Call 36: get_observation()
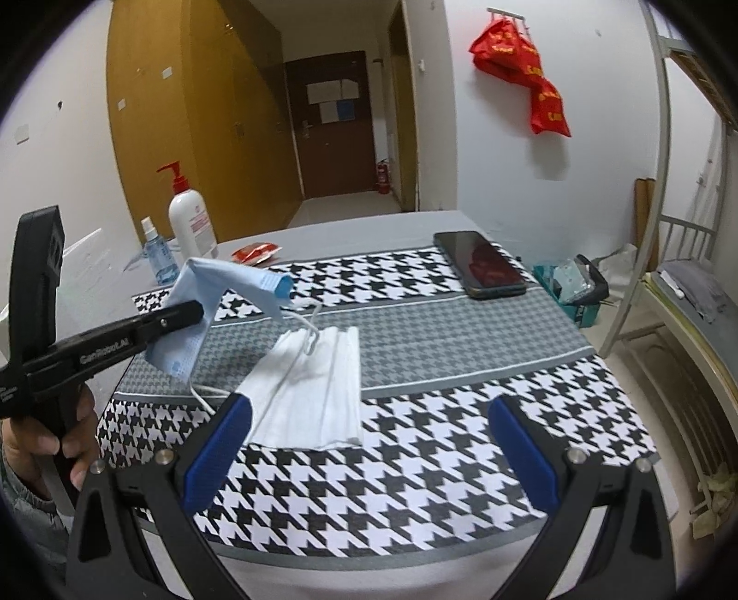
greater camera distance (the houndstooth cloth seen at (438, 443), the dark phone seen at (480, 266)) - the dark phone
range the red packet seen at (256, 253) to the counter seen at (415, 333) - 0.276 m
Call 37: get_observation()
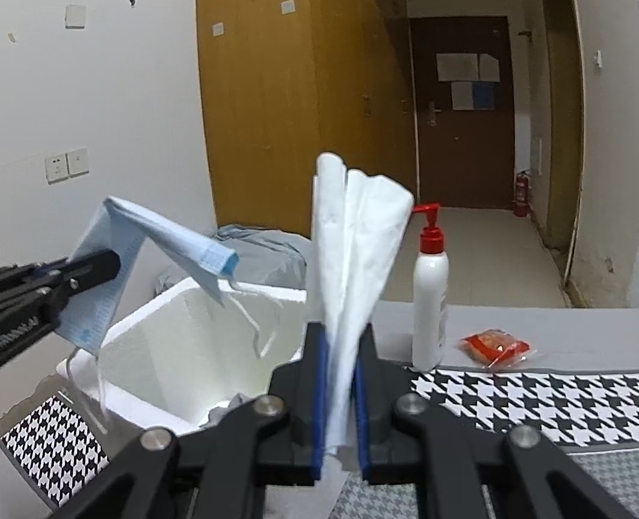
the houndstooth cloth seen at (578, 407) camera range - 0.311 m
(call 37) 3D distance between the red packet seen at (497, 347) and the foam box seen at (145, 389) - 0.392 m
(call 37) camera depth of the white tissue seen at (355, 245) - 0.130 m
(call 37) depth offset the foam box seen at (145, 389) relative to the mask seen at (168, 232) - 0.090 m
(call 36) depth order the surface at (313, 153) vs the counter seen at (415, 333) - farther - the surface at (313, 153)
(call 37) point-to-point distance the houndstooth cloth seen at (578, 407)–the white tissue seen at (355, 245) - 0.370 m
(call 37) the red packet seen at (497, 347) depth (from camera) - 0.410 m
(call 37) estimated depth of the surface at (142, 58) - 1.197 m
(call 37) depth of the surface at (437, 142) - 3.578 m
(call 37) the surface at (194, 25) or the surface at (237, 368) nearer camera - the surface at (237, 368)
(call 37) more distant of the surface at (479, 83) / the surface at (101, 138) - the surface at (479, 83)
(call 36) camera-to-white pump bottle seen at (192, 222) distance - 0.348 m
